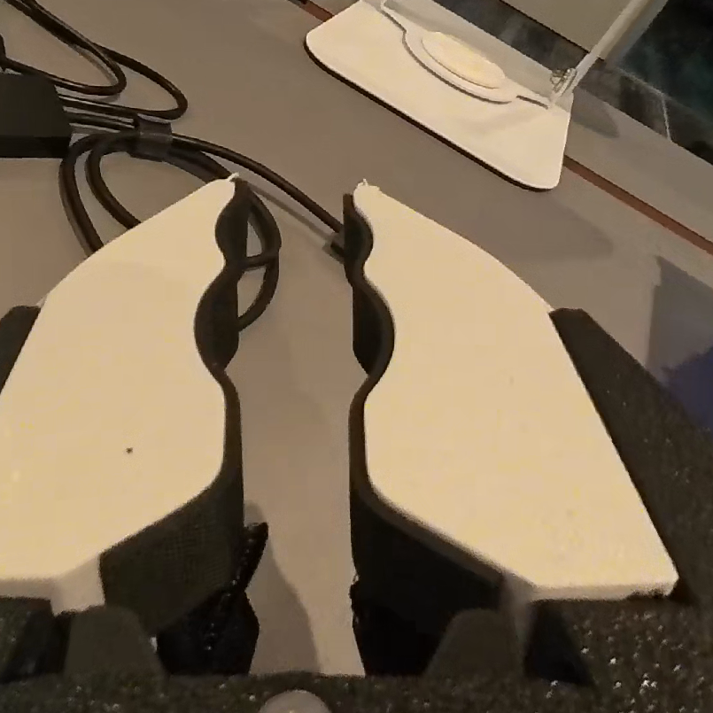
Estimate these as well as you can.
Q: From where this photo was taken, how far away is the point at <347, 142>? Give it in inches. Roughly is fine. Digits only.
A: 13
Q: please estimate depth for the point at <633, 132>
Give it in inches. Roughly is fine. Digits only.
A: 22
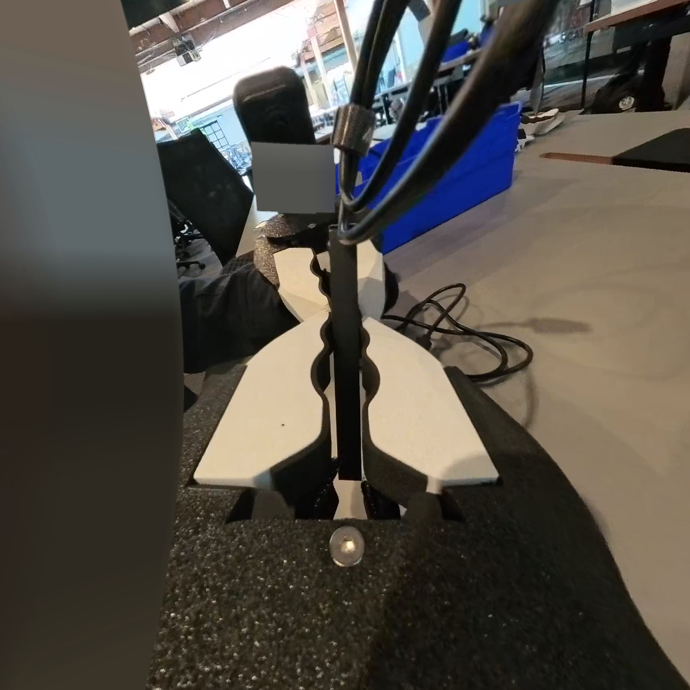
Q: From where this photo was taken, how far away is the dark strap at <352, 131>? Give it in inches. Roughly is fine. Digits only.
A: 4
Q: please estimate depth for the grey tabletop at <568, 278>
Give it in inches. Roughly is fine. Digits only.
A: 10
